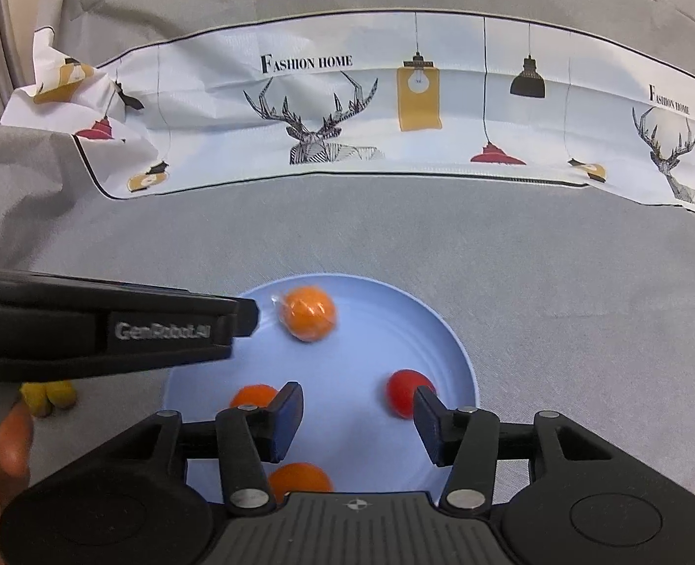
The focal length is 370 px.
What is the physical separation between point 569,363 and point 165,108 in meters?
0.59

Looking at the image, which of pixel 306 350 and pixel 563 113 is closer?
pixel 306 350

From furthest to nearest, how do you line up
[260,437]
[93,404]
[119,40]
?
[119,40] → [93,404] → [260,437]

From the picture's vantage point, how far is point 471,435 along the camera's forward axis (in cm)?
7.8

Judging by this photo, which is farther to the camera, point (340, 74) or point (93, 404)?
point (340, 74)

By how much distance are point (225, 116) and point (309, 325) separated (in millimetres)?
392

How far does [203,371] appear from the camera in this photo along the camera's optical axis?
0.778ft

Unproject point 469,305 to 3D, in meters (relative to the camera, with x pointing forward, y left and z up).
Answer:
(0.280, -0.097, -0.018)

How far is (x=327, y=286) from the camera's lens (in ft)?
0.91

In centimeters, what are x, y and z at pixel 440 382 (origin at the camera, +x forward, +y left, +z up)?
(22.6, -6.0, -6.4)

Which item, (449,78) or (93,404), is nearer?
(93,404)

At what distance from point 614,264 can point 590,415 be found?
7.27 inches

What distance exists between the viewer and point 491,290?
29.0 centimetres

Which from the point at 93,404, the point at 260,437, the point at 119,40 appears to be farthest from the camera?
the point at 119,40

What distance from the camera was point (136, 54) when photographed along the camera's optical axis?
40.5 centimetres

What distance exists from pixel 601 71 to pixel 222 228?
0.59 metres

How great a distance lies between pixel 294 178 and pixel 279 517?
0.41m

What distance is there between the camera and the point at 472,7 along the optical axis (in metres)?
0.38

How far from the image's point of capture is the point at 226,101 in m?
0.47

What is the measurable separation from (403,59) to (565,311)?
0.39 metres

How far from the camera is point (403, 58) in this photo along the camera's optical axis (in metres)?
0.44

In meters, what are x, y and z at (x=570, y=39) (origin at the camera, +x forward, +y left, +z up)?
(0.380, -0.326, 0.371)

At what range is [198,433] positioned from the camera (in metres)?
0.08
